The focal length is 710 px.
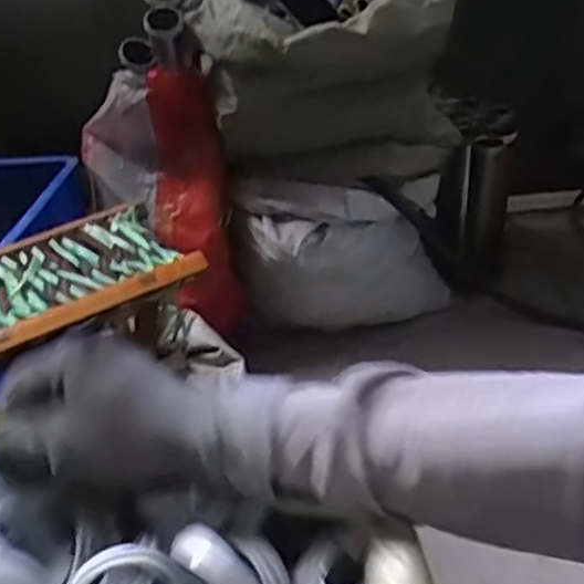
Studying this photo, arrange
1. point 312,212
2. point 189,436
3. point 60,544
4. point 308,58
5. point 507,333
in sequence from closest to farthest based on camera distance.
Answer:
point 189,436
point 60,544
point 308,58
point 312,212
point 507,333

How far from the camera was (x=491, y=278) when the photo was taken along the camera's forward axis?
5.289 ft

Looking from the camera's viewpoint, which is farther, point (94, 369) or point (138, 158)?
point (138, 158)

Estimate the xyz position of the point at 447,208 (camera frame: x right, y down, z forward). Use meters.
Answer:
(0.335, -0.180, 1.520)

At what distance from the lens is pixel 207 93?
4.130 ft

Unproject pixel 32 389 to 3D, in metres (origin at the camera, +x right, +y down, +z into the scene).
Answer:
(-0.146, 0.055, 0.407)

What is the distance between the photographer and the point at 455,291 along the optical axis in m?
1.554

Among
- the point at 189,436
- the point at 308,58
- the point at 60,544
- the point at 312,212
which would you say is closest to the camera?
the point at 189,436

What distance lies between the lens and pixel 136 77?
1255mm

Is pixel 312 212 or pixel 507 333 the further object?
pixel 507 333

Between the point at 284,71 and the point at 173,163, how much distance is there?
283 mm

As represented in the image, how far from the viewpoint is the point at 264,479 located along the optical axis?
0.389 m

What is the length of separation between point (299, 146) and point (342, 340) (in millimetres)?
438

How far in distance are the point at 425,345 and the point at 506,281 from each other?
243 mm

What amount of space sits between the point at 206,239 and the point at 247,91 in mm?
296

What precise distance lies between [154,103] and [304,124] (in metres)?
0.268

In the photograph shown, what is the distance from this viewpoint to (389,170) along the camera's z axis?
4.241ft

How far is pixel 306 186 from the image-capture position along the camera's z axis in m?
1.280

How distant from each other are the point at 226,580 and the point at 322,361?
1.166 meters

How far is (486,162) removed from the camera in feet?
5.145

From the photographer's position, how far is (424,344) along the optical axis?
1592mm

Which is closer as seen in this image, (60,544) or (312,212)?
(60,544)

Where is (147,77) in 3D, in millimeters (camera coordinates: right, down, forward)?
(-251, -372, 1245)
